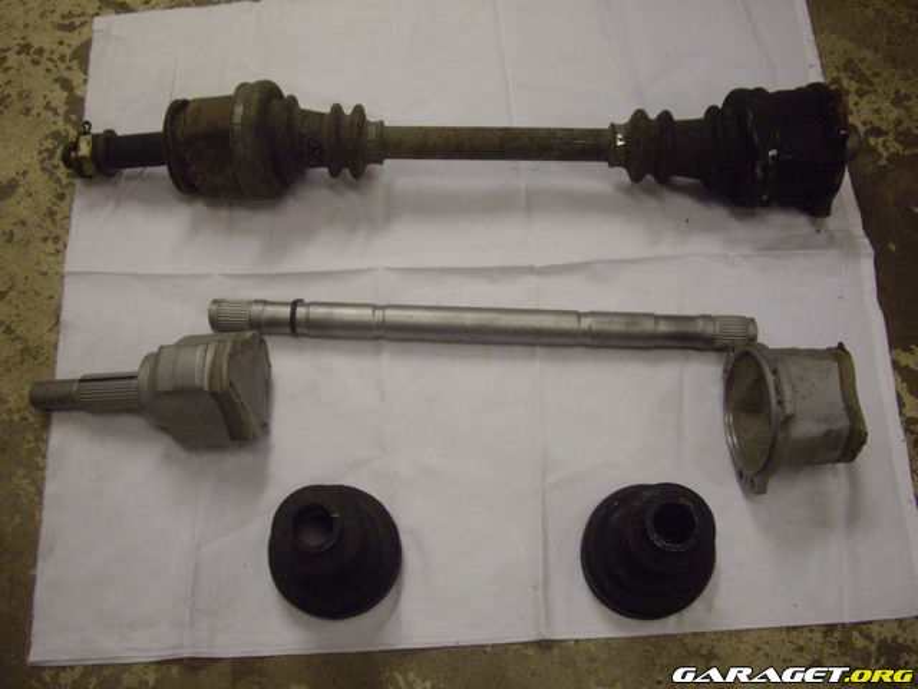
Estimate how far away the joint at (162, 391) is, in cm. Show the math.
Opposite edges: (28, 401), (272, 386)
Physical span ≈ 17.0 cm
Apparent span = √((272 − 28)² + (401 − 386)²) = 244 px
Focal length ≈ 1010 px
Depth = focal length × physical span / apparent span = 1010 × 17.0 / 244 = 70.4 cm
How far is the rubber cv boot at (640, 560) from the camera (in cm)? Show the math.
Opposite edges: (648, 483), (648, 621)
Physical span ≈ 8.9 cm
Apparent span = 621 − 483 = 138 px
Depth = focal length × physical span / apparent span = 1010 × 8.9 / 138 = 65.1 cm
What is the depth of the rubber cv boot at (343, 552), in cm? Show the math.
Opposite edges: (335, 484), (335, 620)
Physical span ≈ 8.8 cm
Apparent span = 620 − 484 = 136 px
Depth = focal length × physical span / apparent span = 1010 × 8.8 / 136 = 65.4 cm
